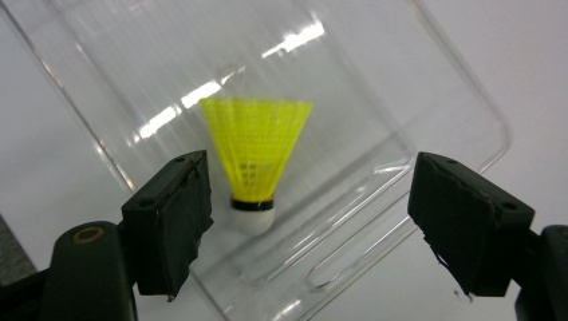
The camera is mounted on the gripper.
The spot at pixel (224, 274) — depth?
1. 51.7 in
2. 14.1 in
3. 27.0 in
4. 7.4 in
4
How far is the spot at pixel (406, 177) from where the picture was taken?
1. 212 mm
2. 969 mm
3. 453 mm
1
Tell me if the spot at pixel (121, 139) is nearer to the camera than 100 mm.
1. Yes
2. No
2
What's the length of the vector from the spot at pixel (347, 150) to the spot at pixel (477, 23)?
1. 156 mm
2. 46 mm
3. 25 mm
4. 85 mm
1
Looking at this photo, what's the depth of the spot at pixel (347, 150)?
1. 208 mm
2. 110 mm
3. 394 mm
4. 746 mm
1
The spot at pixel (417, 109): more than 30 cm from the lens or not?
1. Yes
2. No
2
